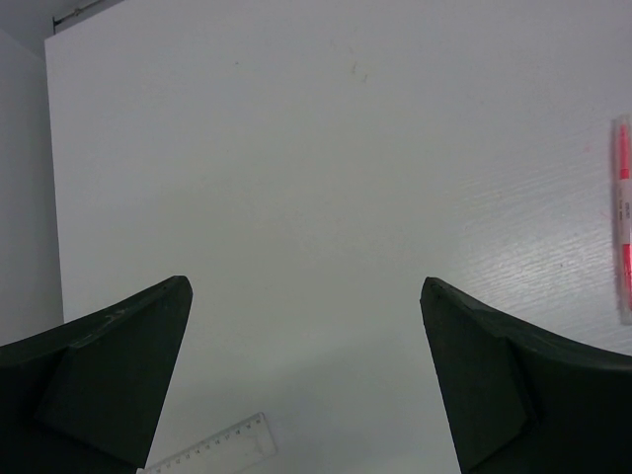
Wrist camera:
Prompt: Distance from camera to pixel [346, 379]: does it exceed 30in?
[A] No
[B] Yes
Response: [A] No

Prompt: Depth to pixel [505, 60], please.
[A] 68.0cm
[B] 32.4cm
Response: [B] 32.4cm

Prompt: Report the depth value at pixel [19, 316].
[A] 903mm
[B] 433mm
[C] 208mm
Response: [B] 433mm

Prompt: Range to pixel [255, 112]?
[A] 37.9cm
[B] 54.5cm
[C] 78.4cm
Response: [A] 37.9cm

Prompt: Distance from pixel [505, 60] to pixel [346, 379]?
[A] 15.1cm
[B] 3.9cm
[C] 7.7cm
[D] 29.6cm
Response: [D] 29.6cm

